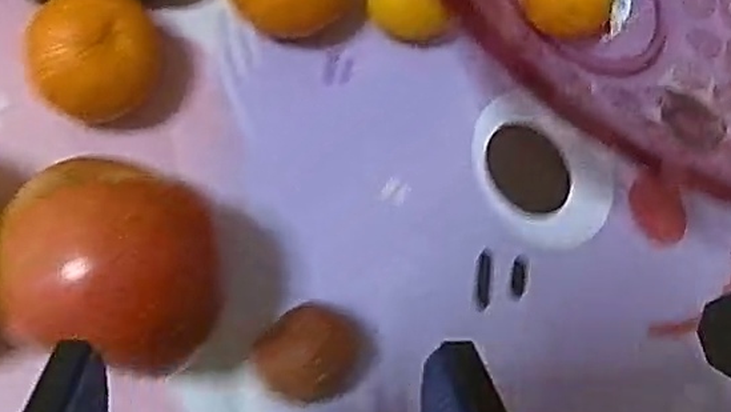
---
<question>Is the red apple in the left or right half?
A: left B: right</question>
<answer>A: left</answer>
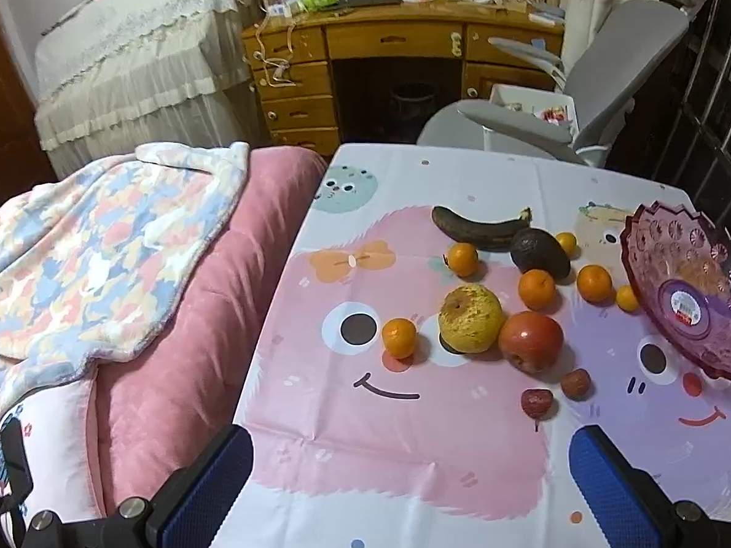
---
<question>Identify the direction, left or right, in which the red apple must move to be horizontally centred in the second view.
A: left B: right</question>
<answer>A: left</answer>
